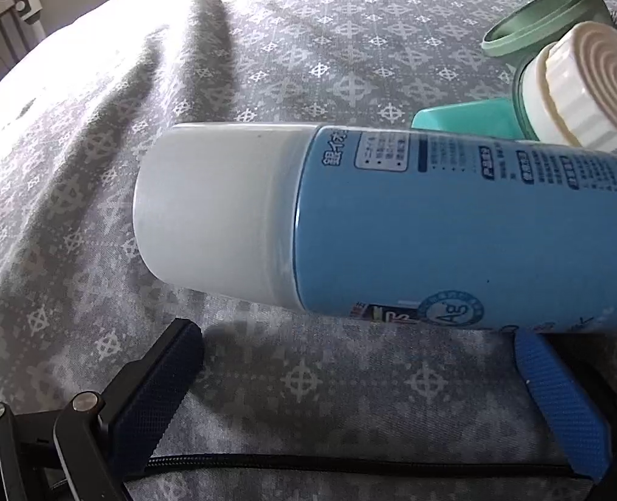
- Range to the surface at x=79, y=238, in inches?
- 4.8in
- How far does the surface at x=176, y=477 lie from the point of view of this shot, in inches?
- 3.1in
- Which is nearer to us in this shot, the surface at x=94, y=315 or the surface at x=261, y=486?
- The surface at x=261, y=486
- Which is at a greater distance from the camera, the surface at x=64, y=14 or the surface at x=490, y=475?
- The surface at x=64, y=14
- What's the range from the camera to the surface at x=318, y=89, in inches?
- 6.2in
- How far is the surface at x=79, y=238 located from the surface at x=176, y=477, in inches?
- 3.6in
